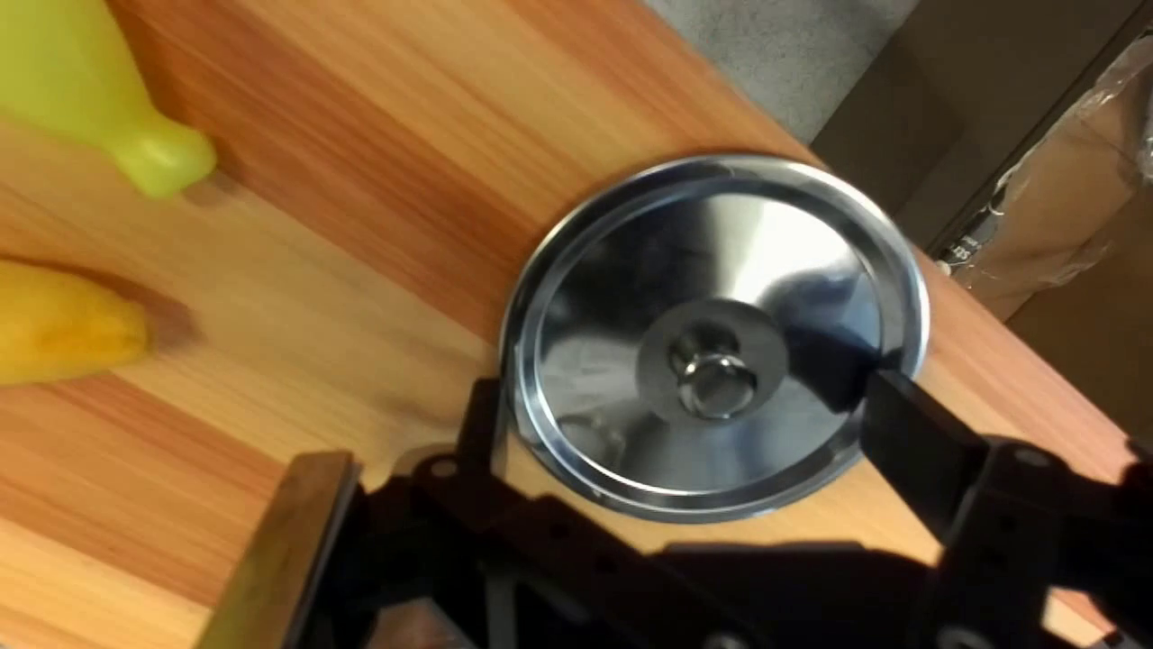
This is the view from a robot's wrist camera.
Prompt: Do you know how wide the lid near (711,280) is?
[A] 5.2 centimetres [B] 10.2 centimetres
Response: [B] 10.2 centimetres

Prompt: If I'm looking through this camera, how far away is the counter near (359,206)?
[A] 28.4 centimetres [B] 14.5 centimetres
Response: [B] 14.5 centimetres

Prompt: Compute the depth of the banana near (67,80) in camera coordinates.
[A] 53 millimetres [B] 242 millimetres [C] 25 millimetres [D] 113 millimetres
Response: [D] 113 millimetres

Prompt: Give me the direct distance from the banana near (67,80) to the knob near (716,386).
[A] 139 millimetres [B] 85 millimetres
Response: [A] 139 millimetres

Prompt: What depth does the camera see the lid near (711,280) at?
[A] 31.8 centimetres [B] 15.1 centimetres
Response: [B] 15.1 centimetres

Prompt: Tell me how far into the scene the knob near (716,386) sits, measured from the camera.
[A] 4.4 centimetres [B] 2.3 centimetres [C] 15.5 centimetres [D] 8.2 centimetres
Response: [C] 15.5 centimetres

